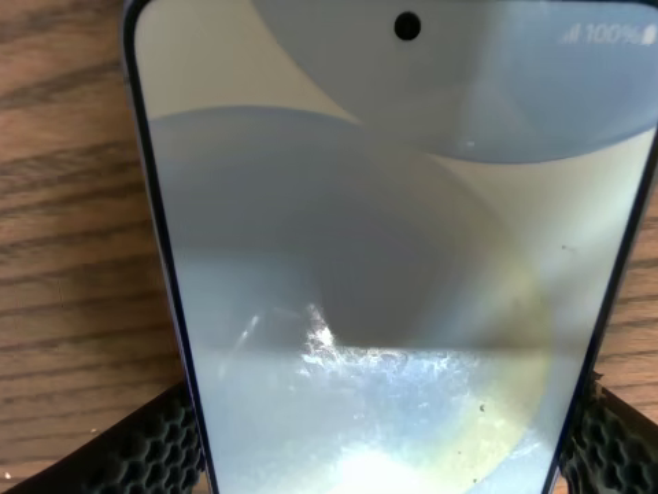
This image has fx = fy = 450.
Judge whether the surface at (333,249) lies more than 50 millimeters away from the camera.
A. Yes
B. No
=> A
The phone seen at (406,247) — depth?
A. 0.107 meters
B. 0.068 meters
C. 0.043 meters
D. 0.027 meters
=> B
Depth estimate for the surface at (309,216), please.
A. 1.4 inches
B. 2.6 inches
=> B
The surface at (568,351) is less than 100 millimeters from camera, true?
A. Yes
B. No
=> A
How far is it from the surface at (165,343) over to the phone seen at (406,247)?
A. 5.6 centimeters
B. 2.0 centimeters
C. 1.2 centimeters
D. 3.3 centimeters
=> A
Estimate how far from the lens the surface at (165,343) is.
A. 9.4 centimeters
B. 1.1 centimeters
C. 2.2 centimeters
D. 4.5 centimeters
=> A
